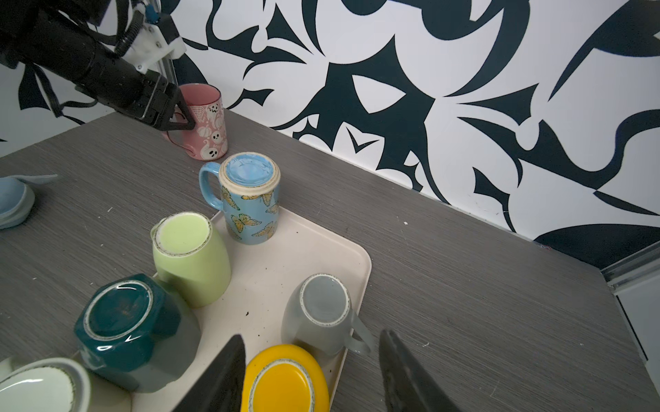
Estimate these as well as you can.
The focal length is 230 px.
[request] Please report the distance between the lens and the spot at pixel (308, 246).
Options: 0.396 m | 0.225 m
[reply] 0.396 m
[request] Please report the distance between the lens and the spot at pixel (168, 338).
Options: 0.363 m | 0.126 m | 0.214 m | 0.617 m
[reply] 0.214 m
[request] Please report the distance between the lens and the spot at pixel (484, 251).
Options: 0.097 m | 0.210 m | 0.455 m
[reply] 0.455 m
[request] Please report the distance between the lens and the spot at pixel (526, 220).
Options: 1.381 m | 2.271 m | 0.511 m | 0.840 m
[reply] 0.511 m
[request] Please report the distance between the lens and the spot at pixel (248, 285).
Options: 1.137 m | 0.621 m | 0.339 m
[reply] 0.339 m
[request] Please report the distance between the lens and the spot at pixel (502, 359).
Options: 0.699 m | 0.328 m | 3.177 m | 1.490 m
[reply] 0.328 m
